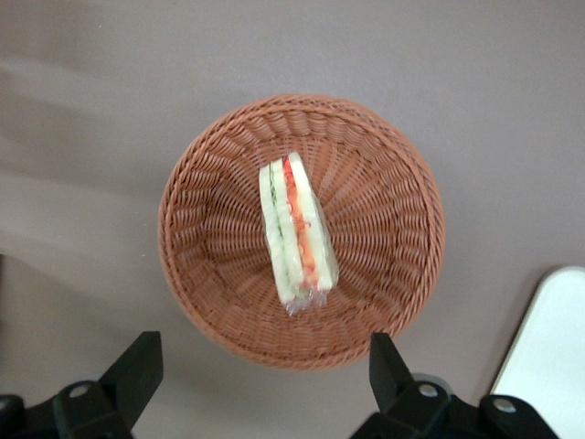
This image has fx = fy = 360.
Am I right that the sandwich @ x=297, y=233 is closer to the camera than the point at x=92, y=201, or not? yes
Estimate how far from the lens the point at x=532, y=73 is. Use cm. approx. 37.0 centimetres
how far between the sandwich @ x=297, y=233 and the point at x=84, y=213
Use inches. approx. 10.8 inches
